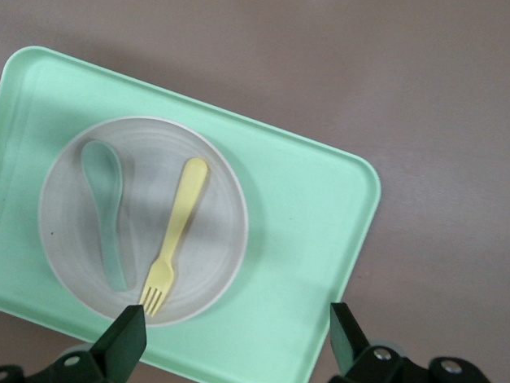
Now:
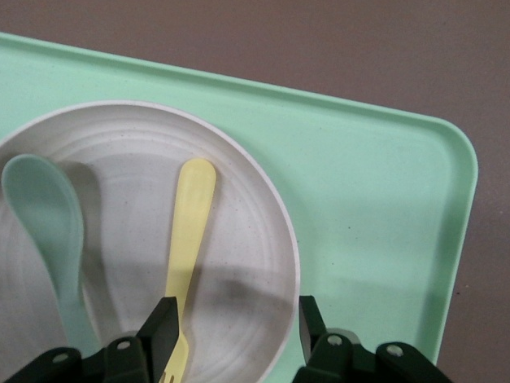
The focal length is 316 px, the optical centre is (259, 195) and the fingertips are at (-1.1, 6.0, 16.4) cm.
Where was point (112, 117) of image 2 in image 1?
[149, 125]
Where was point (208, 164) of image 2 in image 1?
[203, 162]
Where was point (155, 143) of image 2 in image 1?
[173, 144]
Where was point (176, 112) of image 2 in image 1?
[188, 129]
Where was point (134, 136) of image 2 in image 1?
[161, 138]
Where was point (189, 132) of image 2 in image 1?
[194, 141]
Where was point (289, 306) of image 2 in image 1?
[240, 250]
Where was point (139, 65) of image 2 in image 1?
[171, 95]
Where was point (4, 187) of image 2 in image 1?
[81, 157]
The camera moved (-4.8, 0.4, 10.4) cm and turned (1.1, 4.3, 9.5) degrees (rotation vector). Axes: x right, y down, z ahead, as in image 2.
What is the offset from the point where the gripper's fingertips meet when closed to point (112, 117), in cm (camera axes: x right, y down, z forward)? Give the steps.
In image 1: (149, 125)
Lens distortion: small
Without the rotation = (149, 125) rotated by (-1.1, -4.3, -9.5) degrees = (112, 151)
Disparity in y = 151 − 117 = 34 px
Pixels from centre = 151 − 195 = -44 px
Depth = (focal length × move down − pixels from centre × move ahead) / disparity = (316 × 0.4 − (-44) × 10.4) / 34 = (126.4 − (-457.6)) / 34 = 584 / 34 = 17.2 cm
Right of the camera = (x − centre x) × depth / focal length = (112 − 259) × 17.2 / 316 = -8.0 cm
Down from the camera = (y − centre y) × depth / focal length = (117 − 195) × 17.2 / 316 = -4.2 cm
Offset = (right, down, depth) − fingertips = (-8.0, -4.2, 17.2) − (-1.1, 6.0, 16.4) = (-6.9, -10.2, 0.8) cm
Between the fingers? no
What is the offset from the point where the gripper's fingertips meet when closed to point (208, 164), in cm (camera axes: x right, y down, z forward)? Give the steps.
In image 1: (203, 162)
Lens distortion: small
Without the rotation = (203, 162) rotated by (-1.1, -4.3, -9.5) degrees = (174, 179)
Disparity in x = 174 − 208 = -34 px
Pixels from centre = 174 − 259 = -85 px
Depth = (focal length × move right − pixels from centre × move ahead) / disparity = (316 × (-4.8) − (-85) × 10.4) / (-34) = (-1516.8 − (-884)) / (-34) = -632.8 / (-34) = 18.6 cm
Right of the camera = (x − centre x) × depth / focal length = (208 − 259) × 18.6 / 316 = -3.0 cm
Down from the camera = (y − centre y) × depth / focal length = (164 − 195) × 18.6 / 316 = -1.8 cm
Offset = (right, down, depth) − fingertips = (-3.0, -1.8, 18.6) − (-1.1, 6.0, 16.4) = (-1.9, -7.8, 2.2) cm
Between the fingers? no
